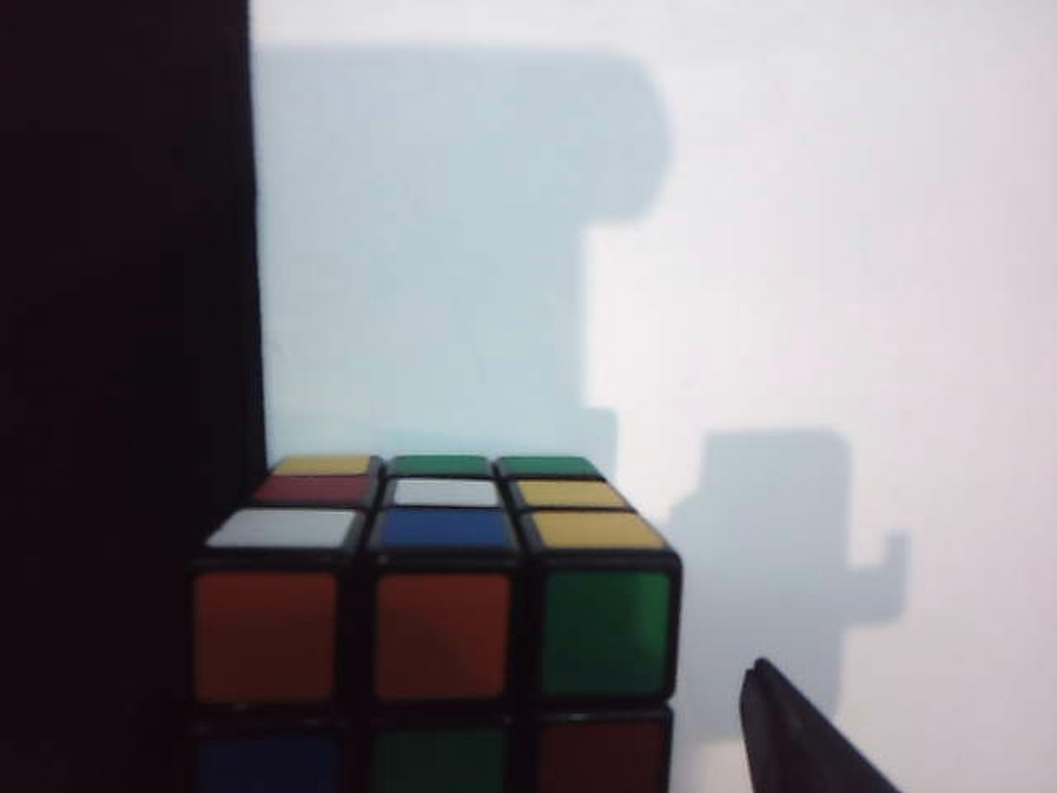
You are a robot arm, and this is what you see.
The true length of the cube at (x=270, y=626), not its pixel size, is 2.4 cm.
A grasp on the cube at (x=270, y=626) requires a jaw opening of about 1.6 cm.
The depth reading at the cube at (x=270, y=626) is 8.3 cm.
